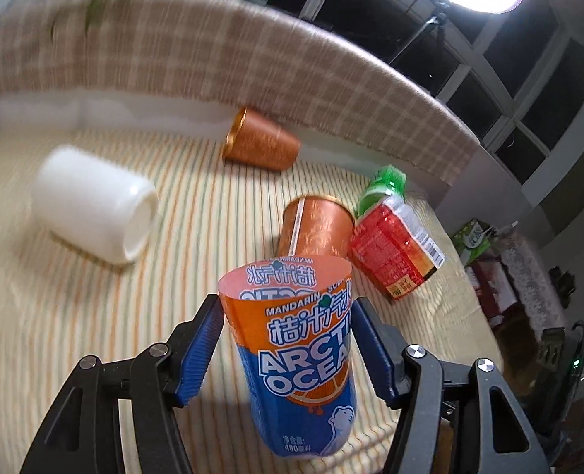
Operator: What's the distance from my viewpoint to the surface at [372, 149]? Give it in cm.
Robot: Roughly 40.1 centimetres.
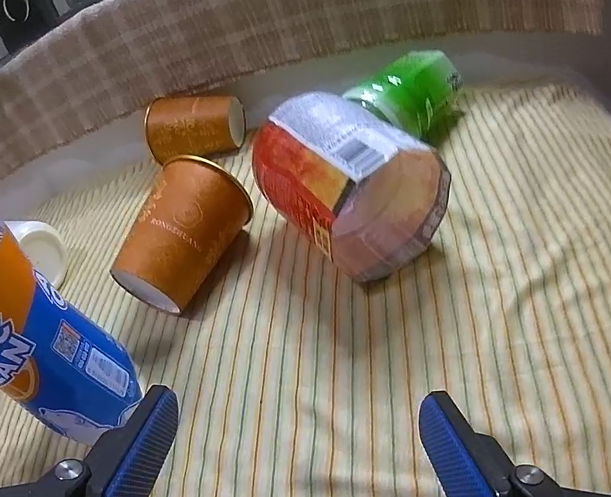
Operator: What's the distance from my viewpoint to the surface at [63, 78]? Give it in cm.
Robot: Roughly 35.2 centimetres.
